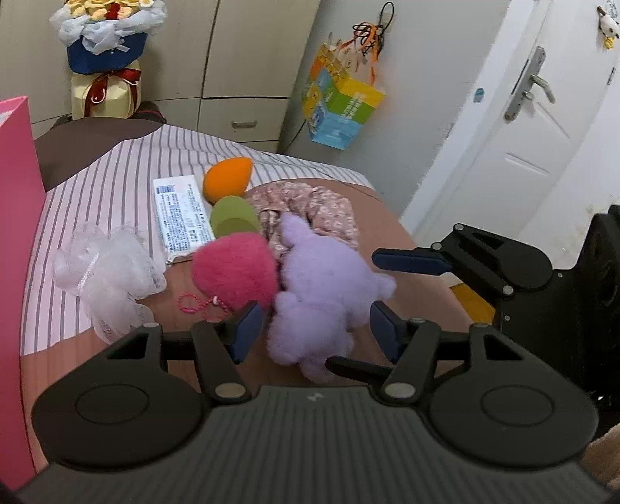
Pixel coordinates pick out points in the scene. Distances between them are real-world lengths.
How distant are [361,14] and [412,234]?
2.182 feet

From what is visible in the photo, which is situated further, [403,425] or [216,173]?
[216,173]

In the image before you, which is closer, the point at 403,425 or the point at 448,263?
the point at 403,425

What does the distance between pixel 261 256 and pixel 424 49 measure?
61.4 cm

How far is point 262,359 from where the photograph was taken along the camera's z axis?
178 mm

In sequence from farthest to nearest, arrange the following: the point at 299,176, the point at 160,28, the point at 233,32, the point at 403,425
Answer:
the point at 233,32 → the point at 160,28 → the point at 299,176 → the point at 403,425

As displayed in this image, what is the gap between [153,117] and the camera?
0.632 meters

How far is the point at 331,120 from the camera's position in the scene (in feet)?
2.164

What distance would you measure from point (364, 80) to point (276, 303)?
64.0 centimetres

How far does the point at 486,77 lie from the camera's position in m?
0.434

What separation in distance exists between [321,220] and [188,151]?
20.4 centimetres

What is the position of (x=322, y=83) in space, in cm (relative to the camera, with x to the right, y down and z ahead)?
(2.4, -40.6, 68.1)

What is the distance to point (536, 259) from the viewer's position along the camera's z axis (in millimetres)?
158

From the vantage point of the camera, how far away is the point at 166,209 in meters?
0.208

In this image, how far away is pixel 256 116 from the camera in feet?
3.257

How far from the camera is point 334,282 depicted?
0.618ft

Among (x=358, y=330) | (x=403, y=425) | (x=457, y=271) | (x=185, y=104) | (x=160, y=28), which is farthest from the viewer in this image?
(x=185, y=104)

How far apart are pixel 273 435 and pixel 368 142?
74.6cm

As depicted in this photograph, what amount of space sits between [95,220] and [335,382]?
23.6cm

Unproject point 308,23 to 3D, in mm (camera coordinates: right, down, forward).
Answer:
(-16, -737, 790)

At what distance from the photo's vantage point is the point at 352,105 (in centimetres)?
62.5

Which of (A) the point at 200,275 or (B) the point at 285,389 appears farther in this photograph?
(A) the point at 200,275

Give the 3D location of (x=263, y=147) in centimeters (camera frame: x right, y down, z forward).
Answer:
(-20.1, -37.2, 112.0)
